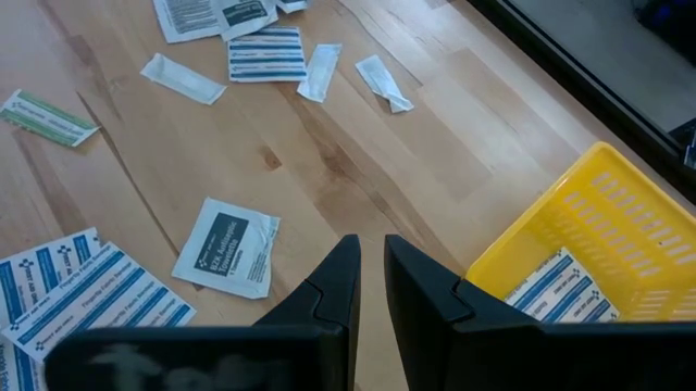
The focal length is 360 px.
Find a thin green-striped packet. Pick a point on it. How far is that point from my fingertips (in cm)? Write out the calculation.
Where the fingertips would meet: pixel (381, 254), depth ≈ 10.9 cm
Thin green-striped packet: pixel (27, 112), depth ≈ 22.9 cm
Ahead = object depth − fingertip depth = 22.9 − 10.9 = 12.0 cm
Right of the fingertips ≈ -21.8 cm
Down from the fingertips ≈ -7.2 cm
Straight-line distance = √(ahead² + right² + down²) = √(12.0² + (-21.8)² + (-7.2)²) = 25.9 cm
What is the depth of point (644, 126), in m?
0.31
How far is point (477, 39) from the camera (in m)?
0.34
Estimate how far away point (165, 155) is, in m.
0.23
